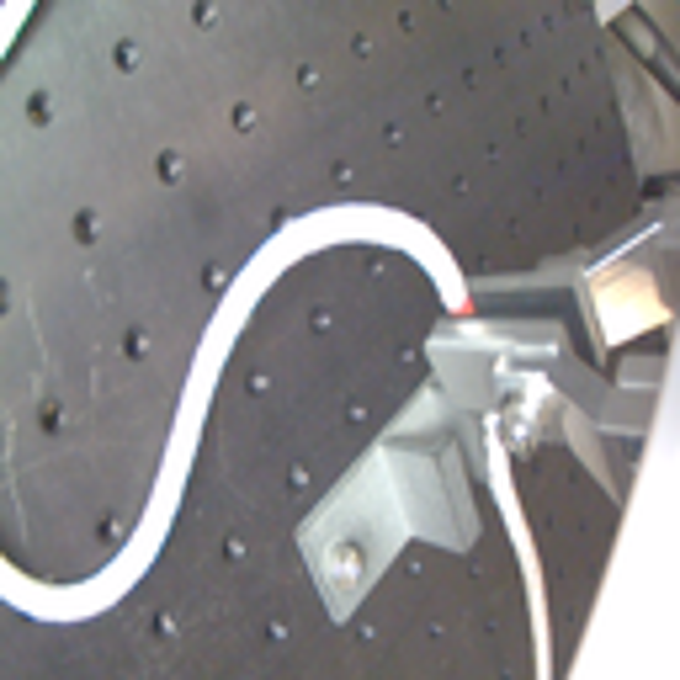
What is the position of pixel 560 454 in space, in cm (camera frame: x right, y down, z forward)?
(9.9, 3.6, 23.5)

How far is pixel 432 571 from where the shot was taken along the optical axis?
0.621ft

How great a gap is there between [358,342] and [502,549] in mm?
95

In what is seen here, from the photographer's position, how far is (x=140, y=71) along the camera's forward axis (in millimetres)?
130

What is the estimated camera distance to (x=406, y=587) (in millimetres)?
182

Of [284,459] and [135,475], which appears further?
[284,459]

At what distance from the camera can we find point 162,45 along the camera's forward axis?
0.133 metres

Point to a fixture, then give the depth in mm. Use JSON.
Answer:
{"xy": [401, 507], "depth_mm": 177}

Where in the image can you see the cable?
(252,294)

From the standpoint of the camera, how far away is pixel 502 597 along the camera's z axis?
0.698 ft

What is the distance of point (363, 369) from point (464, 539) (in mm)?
49

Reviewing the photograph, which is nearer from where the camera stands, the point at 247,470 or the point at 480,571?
the point at 247,470

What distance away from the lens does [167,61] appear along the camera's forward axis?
134 millimetres

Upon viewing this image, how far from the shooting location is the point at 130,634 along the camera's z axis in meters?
0.127

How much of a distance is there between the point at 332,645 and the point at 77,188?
0.121m

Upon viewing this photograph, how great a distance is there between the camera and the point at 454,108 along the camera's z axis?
0.196m

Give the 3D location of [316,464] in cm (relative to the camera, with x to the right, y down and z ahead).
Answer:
(-0.6, 2.6, 16.1)

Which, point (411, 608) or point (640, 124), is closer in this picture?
point (411, 608)

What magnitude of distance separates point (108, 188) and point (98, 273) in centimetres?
1.6
